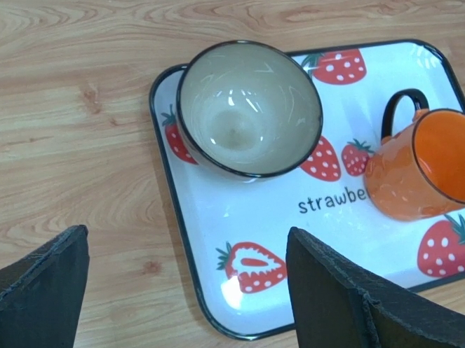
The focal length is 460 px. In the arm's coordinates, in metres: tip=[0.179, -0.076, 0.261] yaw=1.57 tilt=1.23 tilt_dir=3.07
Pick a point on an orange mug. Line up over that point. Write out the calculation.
Orange mug: at (436, 165)
Spot straight below the gripper: (131, 304)
Error right in the image ≈ 0.292 m
Error up in the image ≈ 0.136 m
Image right, in the arm's axes = (cos(yaw), sin(yaw)) = (cos(1.57), sin(1.57)) = (0.001, 1.000)
Image up, in the arm's axes = (-sin(yaw), cos(yaw)) = (-1.000, 0.001)
Move = error right × image right + error up × image up = 0.292 × (0.001, 1.000) + 0.136 × (-1.000, 0.001) = (-0.136, 0.292) m
Target = tip + move = (0.179, -0.076) + (-0.136, 0.292) = (0.043, 0.216) m
Distance to move = √((-0.136)² + 0.292²) = 0.322 m
Lined up before moving (within 0.02 m)? 0.322 ≥ 0.02, so no
